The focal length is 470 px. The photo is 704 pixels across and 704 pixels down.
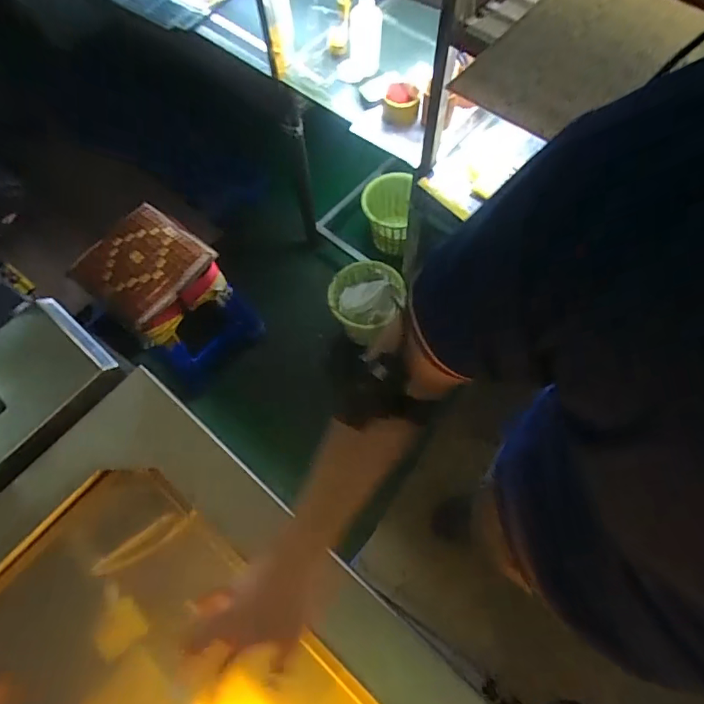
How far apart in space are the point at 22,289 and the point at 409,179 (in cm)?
136.8

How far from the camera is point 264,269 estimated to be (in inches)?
78.09

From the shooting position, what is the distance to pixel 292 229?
1888mm

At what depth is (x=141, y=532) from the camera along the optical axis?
740mm

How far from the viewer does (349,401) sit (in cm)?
191.1

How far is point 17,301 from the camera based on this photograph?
1.105 meters

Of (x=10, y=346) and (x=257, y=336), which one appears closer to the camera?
(x=10, y=346)

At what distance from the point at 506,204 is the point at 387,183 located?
164.2 centimetres

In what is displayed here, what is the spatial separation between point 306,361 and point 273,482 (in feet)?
2.041

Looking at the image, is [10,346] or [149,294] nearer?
[10,346]

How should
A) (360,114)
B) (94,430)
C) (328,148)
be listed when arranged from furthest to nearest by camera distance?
(328,148) → (360,114) → (94,430)

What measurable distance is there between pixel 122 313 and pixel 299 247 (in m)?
0.859

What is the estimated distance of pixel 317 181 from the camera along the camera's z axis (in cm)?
172.3

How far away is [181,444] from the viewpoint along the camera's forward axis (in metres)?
0.641

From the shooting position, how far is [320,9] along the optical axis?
1.242 m

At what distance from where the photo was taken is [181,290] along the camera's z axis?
1.334 meters

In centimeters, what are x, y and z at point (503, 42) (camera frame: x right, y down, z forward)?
(26.9, -55.0, 83.5)

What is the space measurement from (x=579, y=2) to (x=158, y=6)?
1151mm

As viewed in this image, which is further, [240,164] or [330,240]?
[330,240]

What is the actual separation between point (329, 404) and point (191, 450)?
1.255 m

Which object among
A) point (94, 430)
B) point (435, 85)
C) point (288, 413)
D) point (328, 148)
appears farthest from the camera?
point (288, 413)

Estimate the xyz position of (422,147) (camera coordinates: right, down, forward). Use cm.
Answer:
(17.5, -50.9, 116.8)

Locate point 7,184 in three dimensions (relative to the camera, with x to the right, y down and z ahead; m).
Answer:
(-1.314, -0.641, 1.796)
